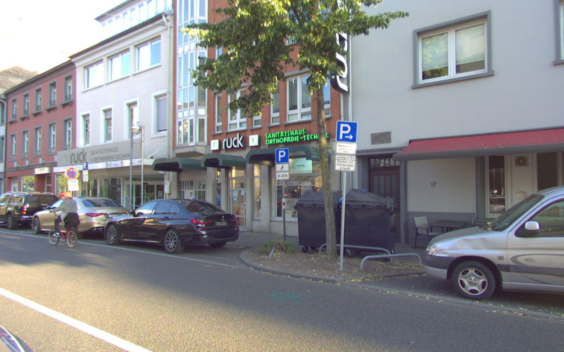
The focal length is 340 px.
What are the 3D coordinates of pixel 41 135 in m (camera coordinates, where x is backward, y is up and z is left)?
(-25.38, 2.81, 17.42)

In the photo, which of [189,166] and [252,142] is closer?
[252,142]

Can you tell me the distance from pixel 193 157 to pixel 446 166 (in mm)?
10429

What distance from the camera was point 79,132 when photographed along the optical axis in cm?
2171

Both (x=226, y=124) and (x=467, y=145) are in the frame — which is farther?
(x=226, y=124)

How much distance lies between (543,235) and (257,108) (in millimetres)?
5647

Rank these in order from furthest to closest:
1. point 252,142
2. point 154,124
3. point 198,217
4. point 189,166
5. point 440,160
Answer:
point 154,124
point 189,166
point 252,142
point 440,160
point 198,217

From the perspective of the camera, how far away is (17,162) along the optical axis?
27.4 metres

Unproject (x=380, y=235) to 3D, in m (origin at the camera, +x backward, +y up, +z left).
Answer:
(-7.77, -1.34, -2.28)

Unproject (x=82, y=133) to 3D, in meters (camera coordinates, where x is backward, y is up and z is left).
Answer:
(-21.68, 2.53, 12.40)

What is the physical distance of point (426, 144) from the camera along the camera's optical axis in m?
8.98

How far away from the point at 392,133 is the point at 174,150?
10222 mm

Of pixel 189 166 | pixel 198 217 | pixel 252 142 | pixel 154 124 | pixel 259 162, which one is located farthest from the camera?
pixel 154 124

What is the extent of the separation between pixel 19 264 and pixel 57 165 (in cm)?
1866

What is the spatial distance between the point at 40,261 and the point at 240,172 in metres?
9.32

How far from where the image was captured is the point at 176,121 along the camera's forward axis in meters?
15.8

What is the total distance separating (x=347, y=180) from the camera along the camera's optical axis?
1106 cm

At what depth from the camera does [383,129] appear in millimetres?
10476

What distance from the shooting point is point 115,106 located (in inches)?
767

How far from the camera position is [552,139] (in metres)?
6.80

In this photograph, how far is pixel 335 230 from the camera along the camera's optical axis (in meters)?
7.50

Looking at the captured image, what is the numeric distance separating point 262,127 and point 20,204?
12.1m

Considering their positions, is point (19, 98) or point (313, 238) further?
point (19, 98)
